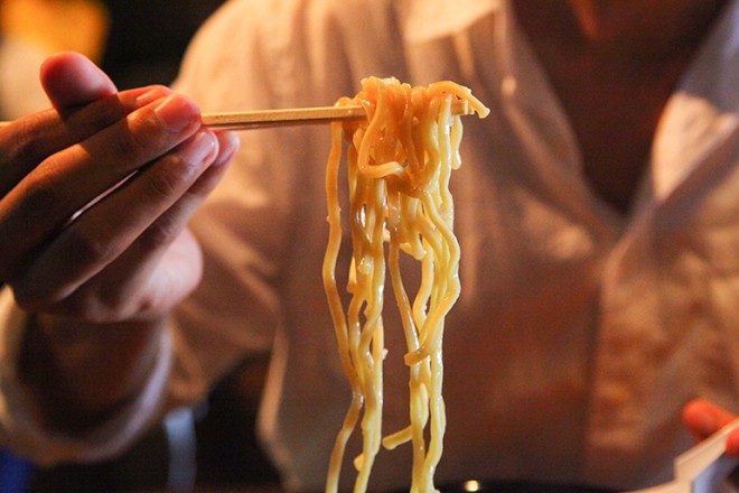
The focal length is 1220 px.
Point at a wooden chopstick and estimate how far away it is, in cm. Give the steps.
Pixel: (296, 115)
Opposite edges: (204, 122), (468, 107)
Span in the image = √((468 − 204)² + (122 − 107)²) = 264 px
Actual span ≈ 10.5 cm
Distance from the camera = focal length × actual span / span in the image = 1220 × 10.5 / 264 = 48.5 cm
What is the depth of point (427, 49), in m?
0.721
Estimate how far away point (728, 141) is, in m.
0.698
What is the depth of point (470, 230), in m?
0.715
